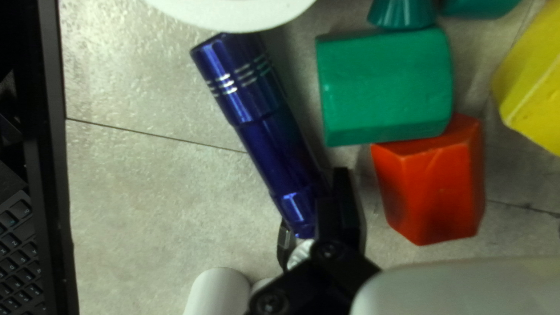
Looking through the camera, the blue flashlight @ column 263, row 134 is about 5.6 inches away.
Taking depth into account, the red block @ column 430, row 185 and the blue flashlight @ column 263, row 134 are 2.4 inches apart.
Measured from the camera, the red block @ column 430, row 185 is 5.3 inches away.
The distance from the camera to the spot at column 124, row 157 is 6.9 inches.
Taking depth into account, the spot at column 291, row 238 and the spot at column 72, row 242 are 4.5 inches apart.
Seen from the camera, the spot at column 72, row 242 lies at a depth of 8.0 inches.
